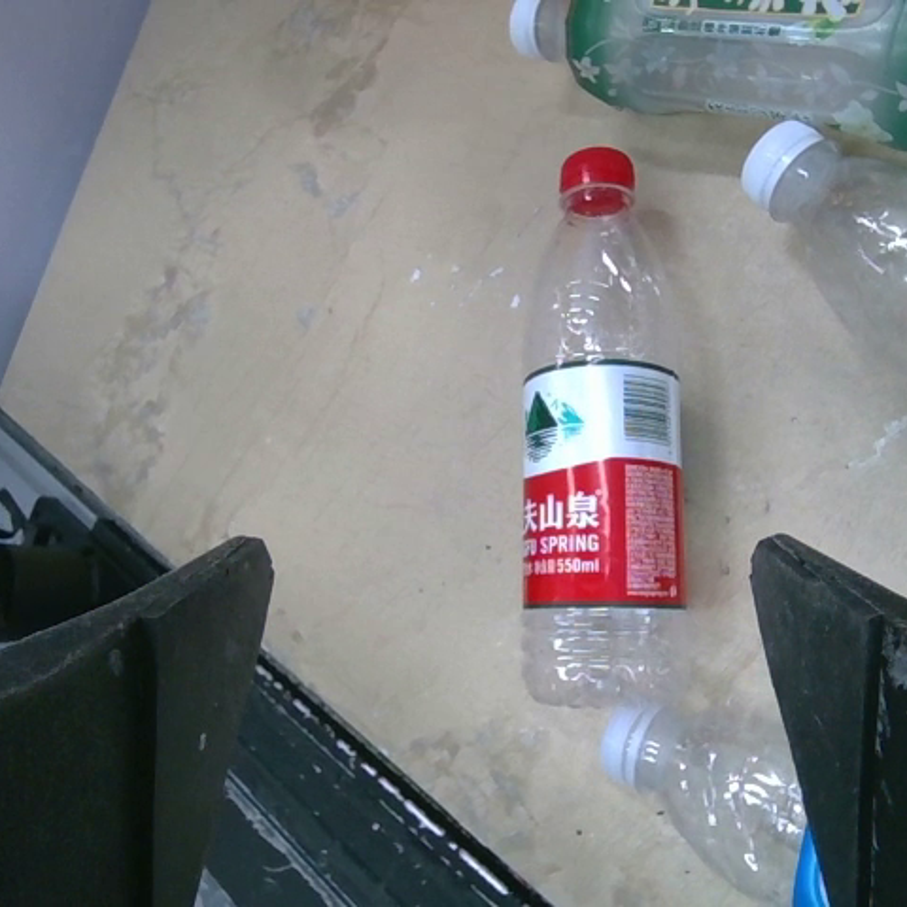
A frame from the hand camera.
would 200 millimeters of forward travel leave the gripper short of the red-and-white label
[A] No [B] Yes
A
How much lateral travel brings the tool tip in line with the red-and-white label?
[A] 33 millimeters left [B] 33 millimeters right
B
